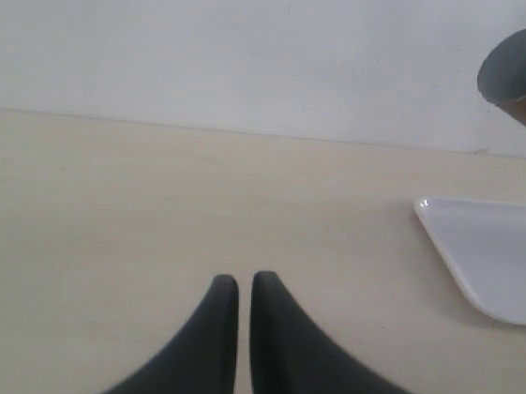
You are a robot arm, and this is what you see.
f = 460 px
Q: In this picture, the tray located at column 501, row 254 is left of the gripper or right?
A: Right.
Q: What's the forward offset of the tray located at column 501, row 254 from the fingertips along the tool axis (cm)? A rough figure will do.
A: 32 centimetres.
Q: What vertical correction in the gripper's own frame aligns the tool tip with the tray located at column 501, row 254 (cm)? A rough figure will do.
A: Down: 14 centimetres.
